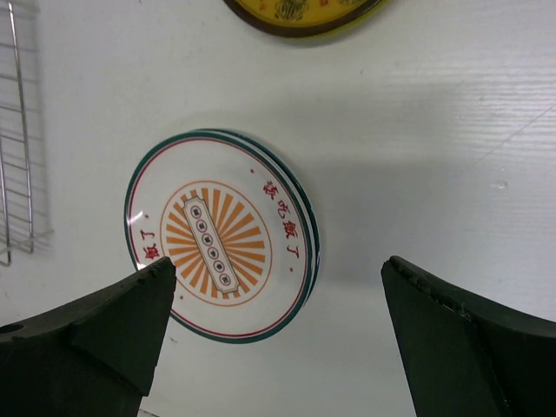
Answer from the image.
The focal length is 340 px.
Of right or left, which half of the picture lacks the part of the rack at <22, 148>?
Right

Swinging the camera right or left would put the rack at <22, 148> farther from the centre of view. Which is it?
Right

